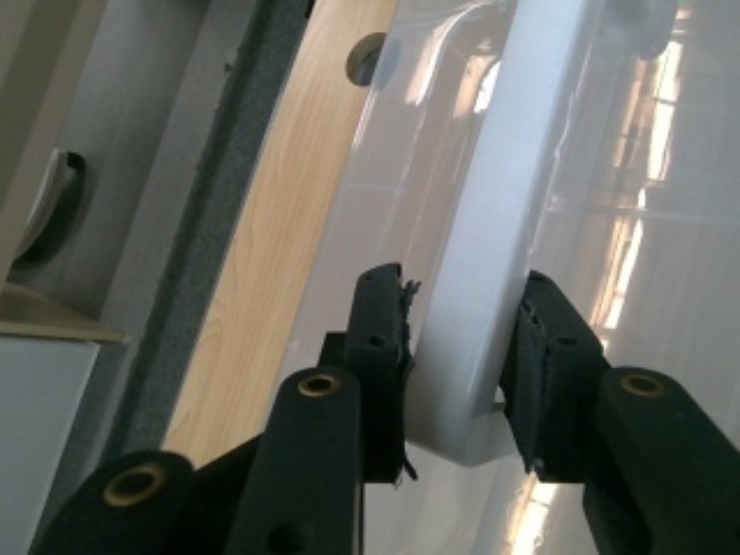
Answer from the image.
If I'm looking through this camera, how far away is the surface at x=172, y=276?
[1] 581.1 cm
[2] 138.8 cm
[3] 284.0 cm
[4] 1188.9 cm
2
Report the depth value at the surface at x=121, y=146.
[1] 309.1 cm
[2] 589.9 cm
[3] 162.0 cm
3
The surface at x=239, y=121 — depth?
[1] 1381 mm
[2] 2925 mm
1
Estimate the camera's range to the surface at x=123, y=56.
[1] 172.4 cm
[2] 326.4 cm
1
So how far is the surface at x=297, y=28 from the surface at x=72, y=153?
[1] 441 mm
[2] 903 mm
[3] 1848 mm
2
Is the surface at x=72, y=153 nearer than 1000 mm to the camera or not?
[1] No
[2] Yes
1
